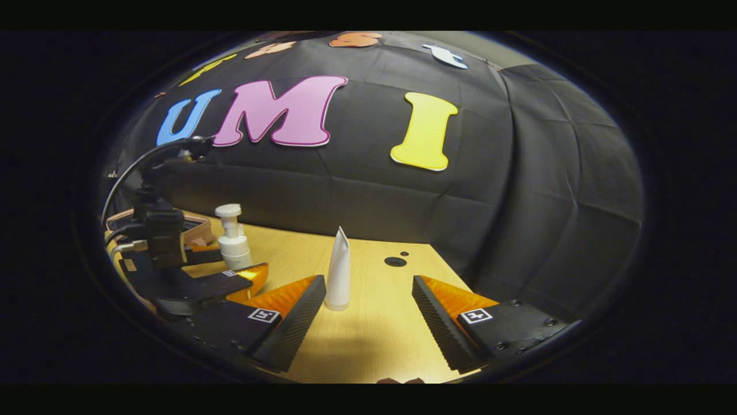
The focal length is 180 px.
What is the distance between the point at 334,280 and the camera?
235 millimetres

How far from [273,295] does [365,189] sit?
1.391 ft

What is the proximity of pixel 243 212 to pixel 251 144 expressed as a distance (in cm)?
26.3

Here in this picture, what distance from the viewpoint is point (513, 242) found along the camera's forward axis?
477 mm

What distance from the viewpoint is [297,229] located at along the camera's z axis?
1.732 feet

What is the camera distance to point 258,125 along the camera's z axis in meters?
0.329

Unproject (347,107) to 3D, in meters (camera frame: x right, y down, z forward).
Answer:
(-0.057, -0.344, 0.361)

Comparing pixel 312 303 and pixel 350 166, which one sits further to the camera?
pixel 350 166

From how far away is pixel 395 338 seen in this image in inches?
7.82

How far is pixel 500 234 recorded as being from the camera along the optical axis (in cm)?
54.0

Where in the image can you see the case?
(193, 227)

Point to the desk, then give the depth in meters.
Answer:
(374,323), 0.230 meters

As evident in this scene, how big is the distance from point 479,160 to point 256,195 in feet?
2.425

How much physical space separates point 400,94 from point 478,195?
0.460 metres

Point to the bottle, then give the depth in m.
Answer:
(233, 239), 0.207 m

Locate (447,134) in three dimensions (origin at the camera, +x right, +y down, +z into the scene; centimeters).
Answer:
(23.7, -29.6, 41.8)

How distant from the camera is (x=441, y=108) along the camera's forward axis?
0.374m

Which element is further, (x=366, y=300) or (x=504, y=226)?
(x=504, y=226)

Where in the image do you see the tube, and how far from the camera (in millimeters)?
(338,271), 229 millimeters

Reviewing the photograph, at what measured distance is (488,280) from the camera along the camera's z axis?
557 millimetres
